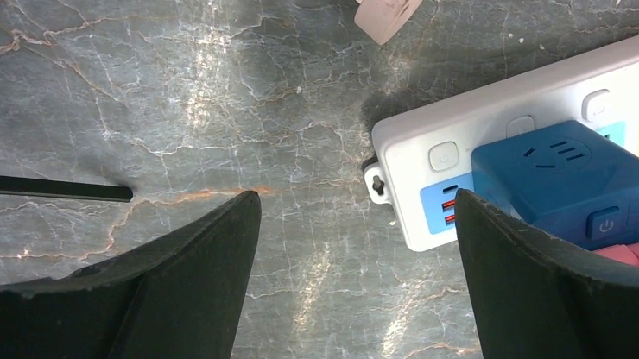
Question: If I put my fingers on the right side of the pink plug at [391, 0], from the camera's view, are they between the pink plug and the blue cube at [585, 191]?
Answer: Yes

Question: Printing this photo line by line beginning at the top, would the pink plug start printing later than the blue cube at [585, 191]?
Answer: No

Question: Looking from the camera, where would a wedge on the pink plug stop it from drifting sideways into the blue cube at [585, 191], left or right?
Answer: Right

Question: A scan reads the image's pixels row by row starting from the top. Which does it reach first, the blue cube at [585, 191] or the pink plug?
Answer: The pink plug

